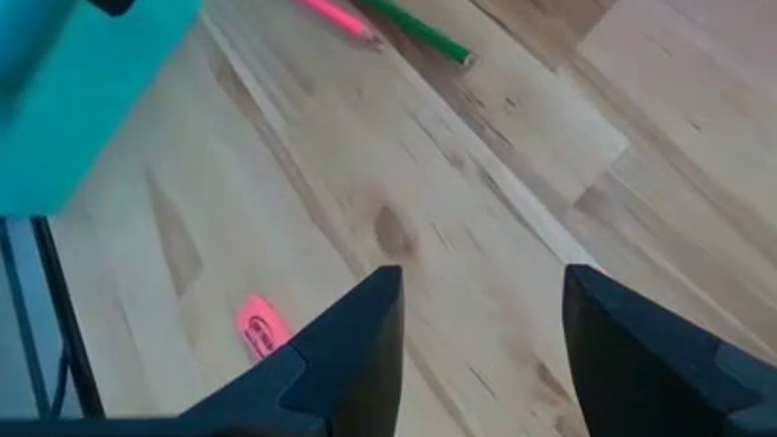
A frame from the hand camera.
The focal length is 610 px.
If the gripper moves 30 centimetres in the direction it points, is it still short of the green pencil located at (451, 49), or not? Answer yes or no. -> No.
